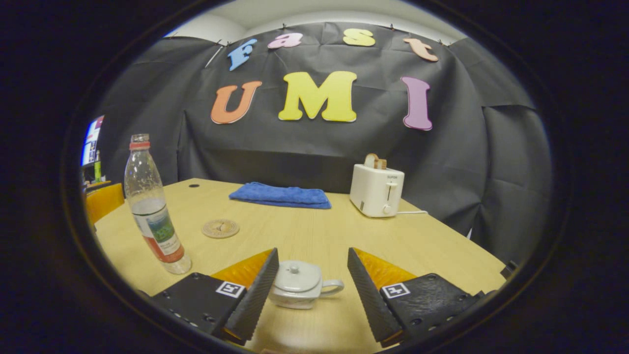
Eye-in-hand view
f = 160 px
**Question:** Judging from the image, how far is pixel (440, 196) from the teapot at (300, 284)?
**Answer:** It comes to 30.0 inches.

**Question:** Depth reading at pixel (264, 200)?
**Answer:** Pixel (264, 200) sits about 20.4 inches away.

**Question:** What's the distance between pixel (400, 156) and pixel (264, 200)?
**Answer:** About 23.6 inches apart.

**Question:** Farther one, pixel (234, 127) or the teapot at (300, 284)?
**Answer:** Pixel (234, 127) sits farther back.

